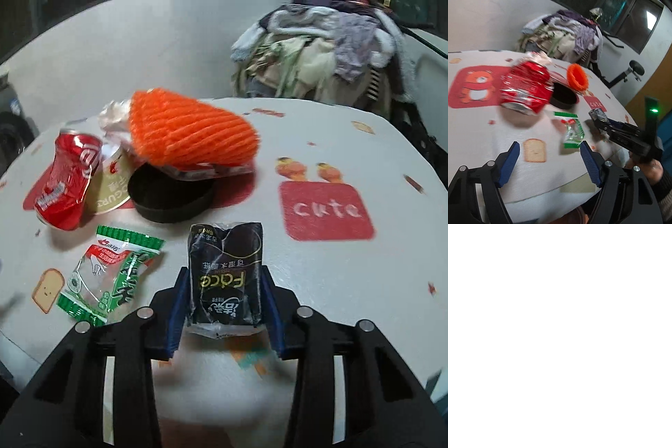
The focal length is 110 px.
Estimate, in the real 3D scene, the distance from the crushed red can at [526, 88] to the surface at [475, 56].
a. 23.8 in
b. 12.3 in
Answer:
b. 12.3 in
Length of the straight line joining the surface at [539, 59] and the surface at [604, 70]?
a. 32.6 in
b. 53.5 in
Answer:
b. 53.5 in
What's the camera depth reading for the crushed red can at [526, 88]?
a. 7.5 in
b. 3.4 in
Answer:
a. 7.5 in
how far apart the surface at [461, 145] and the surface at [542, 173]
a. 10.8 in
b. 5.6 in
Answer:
b. 5.6 in
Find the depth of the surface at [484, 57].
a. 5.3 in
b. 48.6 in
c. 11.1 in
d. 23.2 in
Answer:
c. 11.1 in
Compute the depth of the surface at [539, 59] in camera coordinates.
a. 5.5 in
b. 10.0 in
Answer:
b. 10.0 in
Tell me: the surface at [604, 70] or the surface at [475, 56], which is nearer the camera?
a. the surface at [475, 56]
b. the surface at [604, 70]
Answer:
a. the surface at [475, 56]
